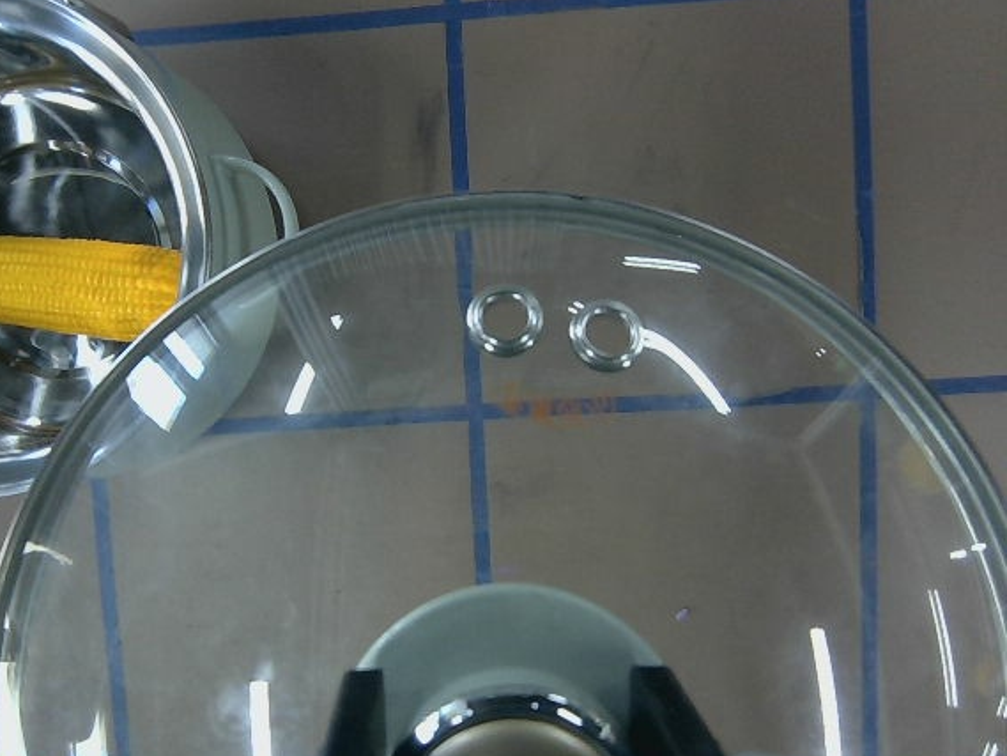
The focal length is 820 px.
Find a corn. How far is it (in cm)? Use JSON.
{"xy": [96, 287], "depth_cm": 41.6}
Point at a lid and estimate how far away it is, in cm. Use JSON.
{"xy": [591, 468], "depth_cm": 48.0}
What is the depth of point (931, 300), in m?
0.48
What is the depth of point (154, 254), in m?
0.42
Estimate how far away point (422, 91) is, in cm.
48.7
